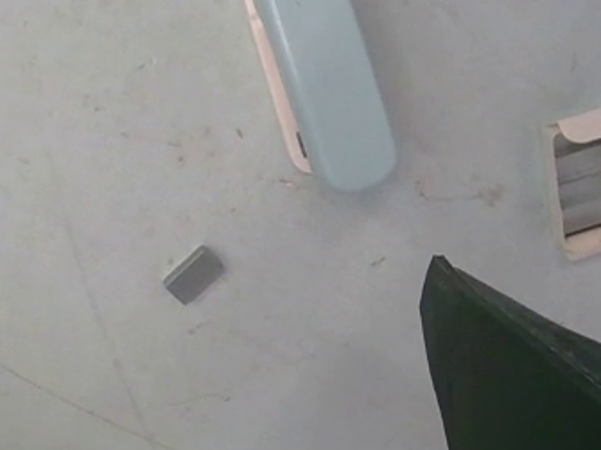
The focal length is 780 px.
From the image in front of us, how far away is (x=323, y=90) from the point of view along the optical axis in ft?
0.84

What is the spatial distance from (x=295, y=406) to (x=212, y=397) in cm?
3.8

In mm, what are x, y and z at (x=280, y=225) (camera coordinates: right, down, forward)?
(-9, 0, 321)

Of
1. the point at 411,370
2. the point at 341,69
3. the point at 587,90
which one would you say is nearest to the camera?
the point at 341,69

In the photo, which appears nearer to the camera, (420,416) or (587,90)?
(587,90)

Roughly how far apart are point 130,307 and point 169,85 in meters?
0.09

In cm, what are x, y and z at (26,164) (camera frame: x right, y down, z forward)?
(-10.5, -2.3, 28.5)

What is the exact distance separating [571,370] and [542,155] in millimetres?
260

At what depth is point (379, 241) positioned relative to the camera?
335 mm

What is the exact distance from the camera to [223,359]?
0.34m

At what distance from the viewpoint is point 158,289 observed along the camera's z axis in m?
0.32

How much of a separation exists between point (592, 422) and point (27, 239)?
0.818 feet

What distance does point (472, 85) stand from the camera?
32.2 centimetres

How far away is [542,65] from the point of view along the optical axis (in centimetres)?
32.8

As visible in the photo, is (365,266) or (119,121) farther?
(365,266)

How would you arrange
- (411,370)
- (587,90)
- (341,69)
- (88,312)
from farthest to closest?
(411,370) > (587,90) > (88,312) > (341,69)

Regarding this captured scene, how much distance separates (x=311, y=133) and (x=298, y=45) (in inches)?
1.14

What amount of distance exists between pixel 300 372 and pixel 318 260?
53 millimetres

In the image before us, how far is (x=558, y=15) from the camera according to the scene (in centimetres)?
32.2

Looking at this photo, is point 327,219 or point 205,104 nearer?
point 205,104

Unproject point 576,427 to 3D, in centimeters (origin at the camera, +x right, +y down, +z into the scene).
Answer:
(3.1, 2.3, 9.2)

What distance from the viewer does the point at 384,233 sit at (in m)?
0.34

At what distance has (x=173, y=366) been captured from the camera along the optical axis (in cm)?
33.0
